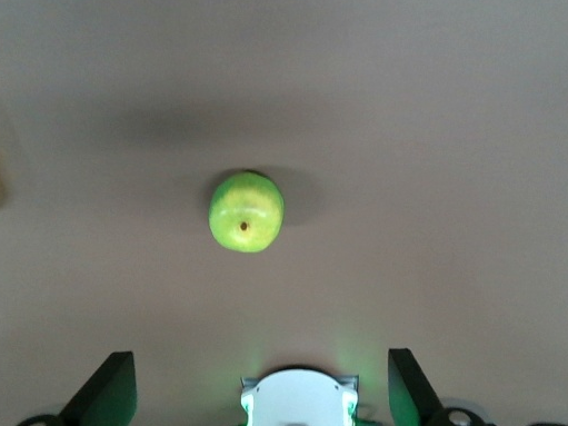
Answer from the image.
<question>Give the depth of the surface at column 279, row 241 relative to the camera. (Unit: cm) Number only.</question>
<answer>52.5</answer>
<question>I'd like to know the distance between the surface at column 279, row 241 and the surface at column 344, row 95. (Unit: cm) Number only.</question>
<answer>19.6</answer>
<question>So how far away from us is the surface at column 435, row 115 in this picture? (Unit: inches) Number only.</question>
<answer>16.7</answer>
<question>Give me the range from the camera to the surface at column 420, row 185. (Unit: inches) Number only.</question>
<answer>18.6</answer>
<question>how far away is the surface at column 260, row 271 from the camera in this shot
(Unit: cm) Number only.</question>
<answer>55.4</answer>
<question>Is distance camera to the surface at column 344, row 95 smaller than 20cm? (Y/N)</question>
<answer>N.</answer>
